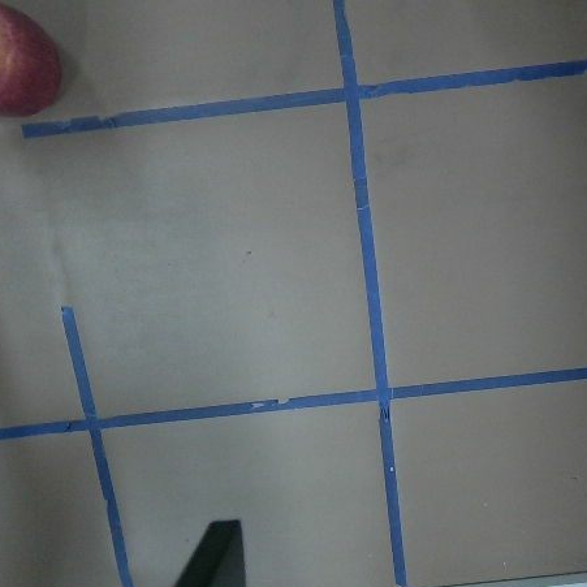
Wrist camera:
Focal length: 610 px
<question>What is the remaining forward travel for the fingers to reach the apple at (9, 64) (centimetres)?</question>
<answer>I'd say 25.3 cm.</answer>
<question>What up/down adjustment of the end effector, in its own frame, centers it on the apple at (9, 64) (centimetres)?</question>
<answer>Move 19.2 cm up.</answer>
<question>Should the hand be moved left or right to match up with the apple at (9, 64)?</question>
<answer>The apple at (9, 64)? left.</answer>
